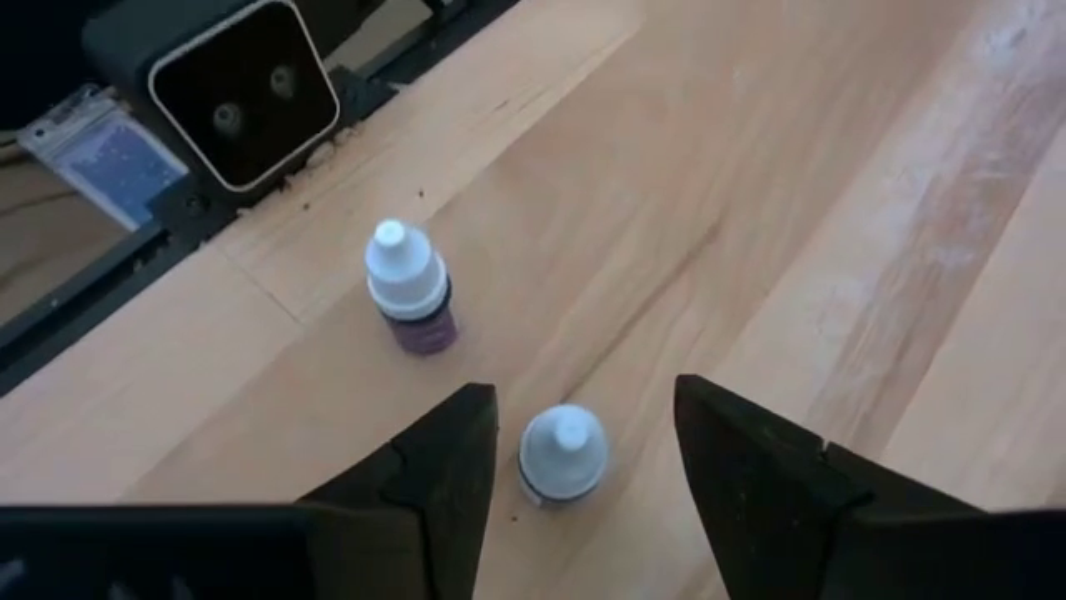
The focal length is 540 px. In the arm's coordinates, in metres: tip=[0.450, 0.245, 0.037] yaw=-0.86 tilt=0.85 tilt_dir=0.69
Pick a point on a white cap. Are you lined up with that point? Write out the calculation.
White cap: pixel (405, 265)
Spot straight below the gripper: (573, 438)
Error right in the image ~ -0.038 m
Error up in the image ~ 0.025 m
Image right, in the arm's axes = (cos(yaw), sin(yaw)) = (cos(-0.86), sin(-0.86)) = (0.652, -0.758)
Image up, in the arm's axes = (-sin(yaw), cos(yaw)) = (0.758, 0.652)
Move = error right * image right + error up * image up = -0.038 * (0.652, -0.758) + 0.025 * (0.758, 0.652) = (-0.006, 0.045) m
Goal = tip + move = (0.450, 0.245) + (-0.006, 0.045) = (0.444, 0.290) m
Distance to move = sqrt((-0.006)**2 + 0.045**2) = 0.045 m
Lined up (within 0.02 m)? 0.045 >= 0.02, so no
